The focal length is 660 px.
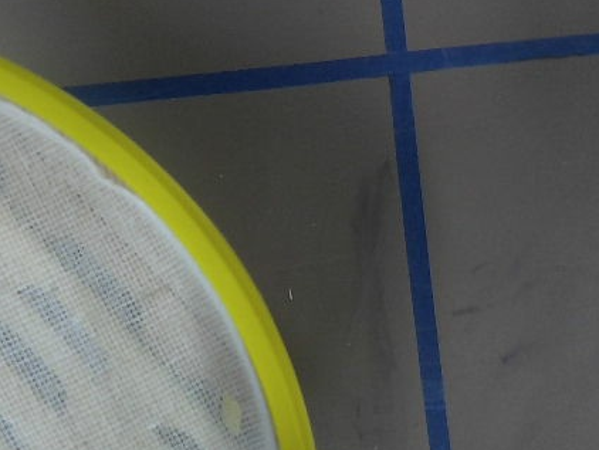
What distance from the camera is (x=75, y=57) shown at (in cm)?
29.8

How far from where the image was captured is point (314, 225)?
0.31 meters

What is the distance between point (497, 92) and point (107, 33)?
0.18 m

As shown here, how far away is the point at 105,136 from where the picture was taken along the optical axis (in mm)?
129

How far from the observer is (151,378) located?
0.580 ft

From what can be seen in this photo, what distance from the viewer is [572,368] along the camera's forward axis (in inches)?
12.45

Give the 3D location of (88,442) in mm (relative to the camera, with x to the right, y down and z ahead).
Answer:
(-61, 63, 183)

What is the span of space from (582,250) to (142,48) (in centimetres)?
22.7

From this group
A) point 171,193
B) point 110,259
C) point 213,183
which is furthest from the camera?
point 213,183

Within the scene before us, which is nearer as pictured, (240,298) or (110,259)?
(240,298)

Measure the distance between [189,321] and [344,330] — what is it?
148mm

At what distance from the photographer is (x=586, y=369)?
12.47 inches

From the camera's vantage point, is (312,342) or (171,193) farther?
(312,342)

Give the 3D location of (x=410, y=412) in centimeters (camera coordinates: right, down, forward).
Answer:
(5.2, 8.8, 30.6)

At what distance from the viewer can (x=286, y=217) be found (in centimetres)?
30.5

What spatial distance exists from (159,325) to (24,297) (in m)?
0.04

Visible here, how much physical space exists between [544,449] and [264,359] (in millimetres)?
232

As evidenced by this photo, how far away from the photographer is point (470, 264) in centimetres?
31.4

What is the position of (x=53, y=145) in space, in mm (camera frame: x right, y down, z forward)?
(-61, -20, 160)

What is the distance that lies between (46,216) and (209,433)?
0.07 metres

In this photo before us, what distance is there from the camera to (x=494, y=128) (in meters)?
0.32

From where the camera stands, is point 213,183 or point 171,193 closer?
point 171,193

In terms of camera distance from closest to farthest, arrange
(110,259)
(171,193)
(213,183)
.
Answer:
(171,193) < (110,259) < (213,183)
